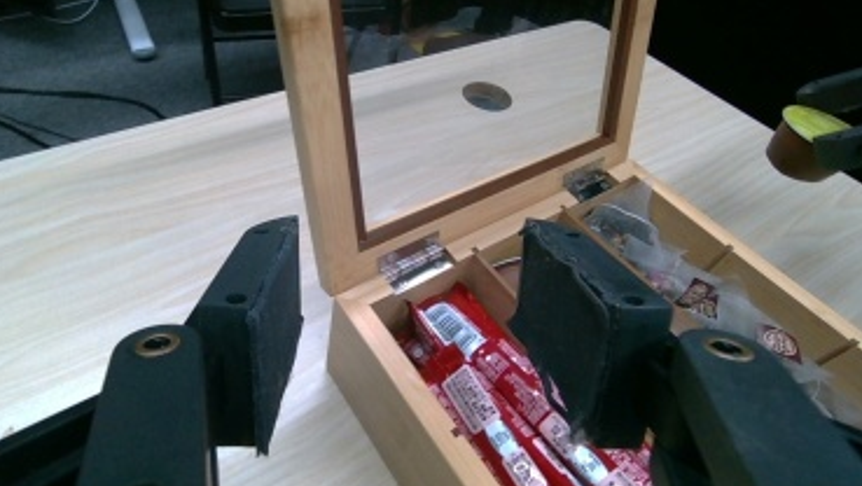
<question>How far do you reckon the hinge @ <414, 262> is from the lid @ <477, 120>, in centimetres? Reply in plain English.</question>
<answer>approx 8.0 cm</answer>
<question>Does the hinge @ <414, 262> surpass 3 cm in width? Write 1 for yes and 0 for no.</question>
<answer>0</answer>
